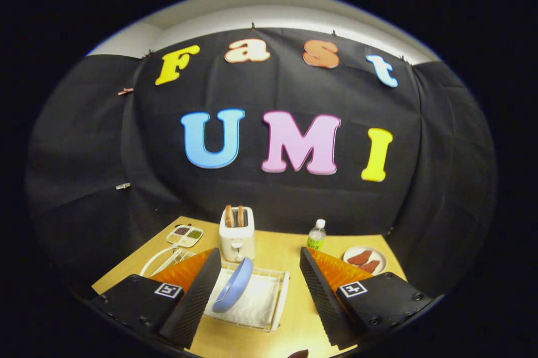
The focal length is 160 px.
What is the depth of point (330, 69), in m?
0.53
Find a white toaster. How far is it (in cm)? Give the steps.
Position in the image: (237, 237)
Edges: (219, 234), (254, 233)
Size in pixels = √((254 - 219)² + (234 - 233)²) = 35 px
Actual size ≈ 11.4 cm
Distance = focal length · actual size / size in pixels = 160 · 11.4 / 35 = 52.1 cm
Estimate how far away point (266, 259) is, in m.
0.57
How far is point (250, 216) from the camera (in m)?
0.61
